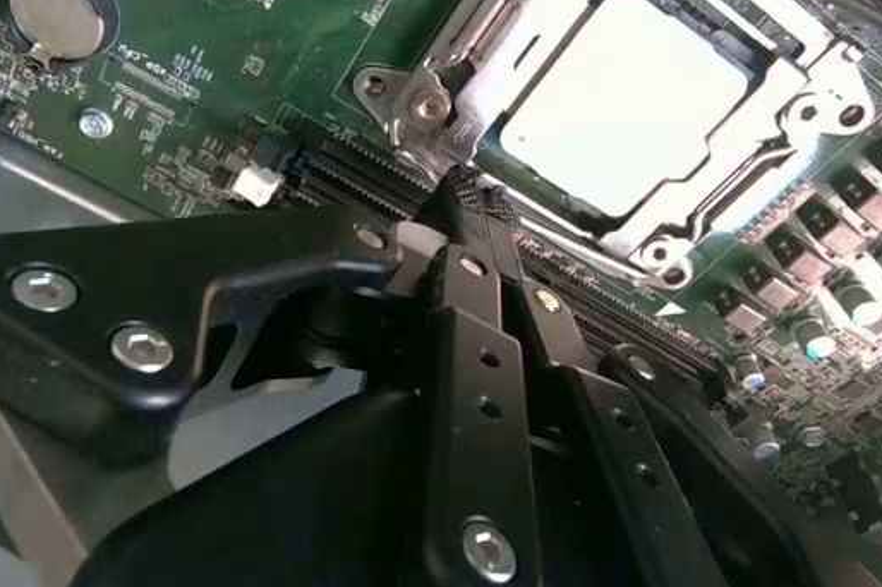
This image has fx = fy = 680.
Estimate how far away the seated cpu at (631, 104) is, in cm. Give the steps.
Real span ~ 4.3 cm
Edge pixels: (565, 191), (689, 29)
Span in pixels = sqrt((689 - 565)**2 + (191 - 29)**2) = 204 px
Distance = focal length * real span / span in pixels = 680 * 4.3 / 204 = 14.3 cm
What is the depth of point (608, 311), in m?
0.19
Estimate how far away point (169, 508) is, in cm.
6.1
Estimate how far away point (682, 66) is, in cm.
14.2
